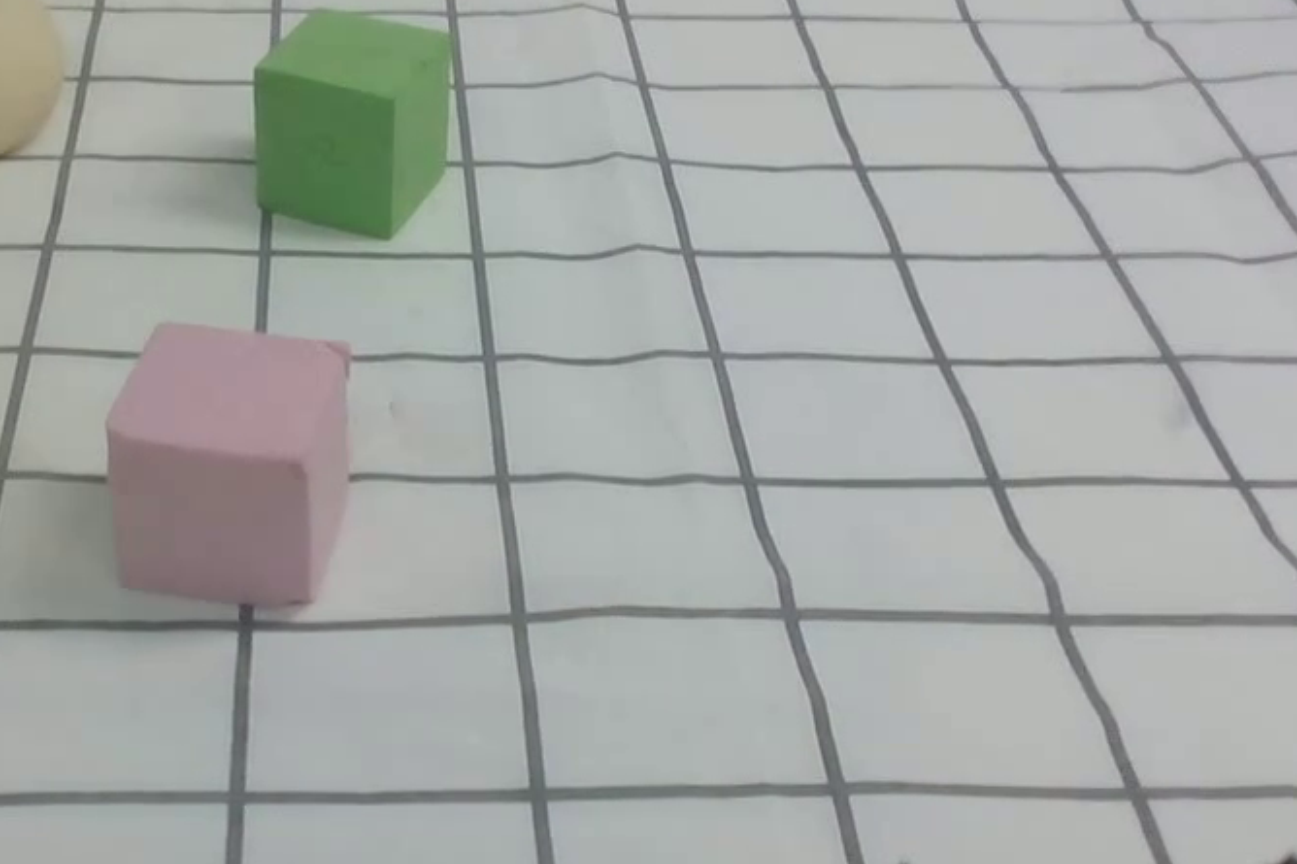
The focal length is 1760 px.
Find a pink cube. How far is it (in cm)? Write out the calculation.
Location: (228, 433)
Opposite edges: (211, 598), (240, 332)
Span in the image = √((240 − 211)² + (598 − 332)²) = 268 px
Physical span ≈ 4.6 cm
Distance from the camera = focal length × physical span / span in the image = 1760 × 4.6 / 268 = 30.2 cm
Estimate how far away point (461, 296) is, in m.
0.379
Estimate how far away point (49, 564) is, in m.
0.314
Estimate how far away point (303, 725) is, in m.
0.287
